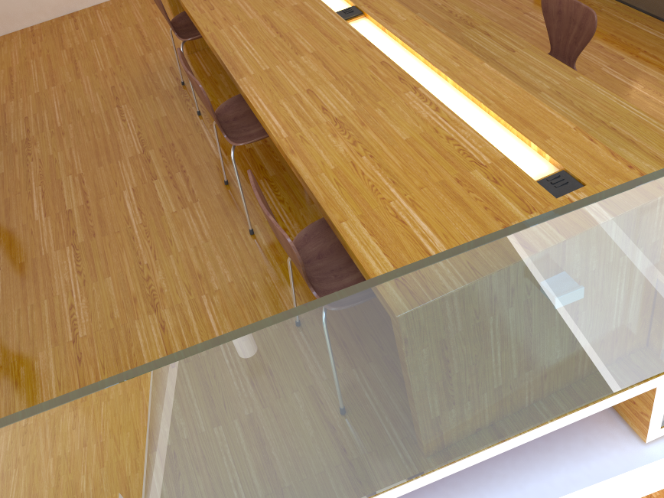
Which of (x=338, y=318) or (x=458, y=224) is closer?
(x=338, y=318)

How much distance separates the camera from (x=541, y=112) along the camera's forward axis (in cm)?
199

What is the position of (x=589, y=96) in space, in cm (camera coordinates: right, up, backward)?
(98, 58, -255)

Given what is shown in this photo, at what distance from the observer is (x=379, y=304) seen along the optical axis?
141cm

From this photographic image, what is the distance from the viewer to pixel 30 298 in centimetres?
279

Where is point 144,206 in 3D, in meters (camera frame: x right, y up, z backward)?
(-0.85, 0.19, -3.11)

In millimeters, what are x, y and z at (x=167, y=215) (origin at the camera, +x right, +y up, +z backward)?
(-729, 149, -3025)

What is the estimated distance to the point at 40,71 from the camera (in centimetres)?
448

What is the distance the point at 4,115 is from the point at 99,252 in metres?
1.71

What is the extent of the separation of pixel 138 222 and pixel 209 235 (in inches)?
15.1

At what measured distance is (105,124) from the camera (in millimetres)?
3766

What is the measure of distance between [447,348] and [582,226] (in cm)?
41

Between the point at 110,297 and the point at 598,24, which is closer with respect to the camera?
the point at 110,297

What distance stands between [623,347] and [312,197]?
3.10 feet

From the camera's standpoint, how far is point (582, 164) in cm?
178

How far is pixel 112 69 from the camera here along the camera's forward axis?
4.28 meters

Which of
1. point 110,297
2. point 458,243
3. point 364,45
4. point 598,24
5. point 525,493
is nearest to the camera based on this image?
point 458,243

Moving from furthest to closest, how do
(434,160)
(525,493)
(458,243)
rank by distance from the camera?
(525,493)
(434,160)
(458,243)

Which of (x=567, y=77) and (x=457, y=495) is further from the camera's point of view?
(x=567, y=77)

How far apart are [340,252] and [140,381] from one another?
2.85 ft

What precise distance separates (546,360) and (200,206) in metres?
1.78

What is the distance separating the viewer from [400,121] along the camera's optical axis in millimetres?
2104

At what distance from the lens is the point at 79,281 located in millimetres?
2803
